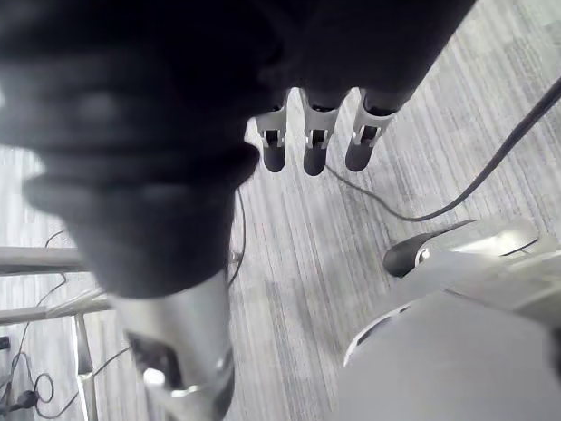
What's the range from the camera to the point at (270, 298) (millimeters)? 672 millimeters
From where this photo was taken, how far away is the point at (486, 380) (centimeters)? 9.1 centimeters
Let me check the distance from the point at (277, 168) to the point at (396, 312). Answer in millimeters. 115 millimeters
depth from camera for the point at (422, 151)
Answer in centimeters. 55.3 centimeters
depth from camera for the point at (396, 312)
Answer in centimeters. 16.3 centimeters
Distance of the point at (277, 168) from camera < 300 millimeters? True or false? true
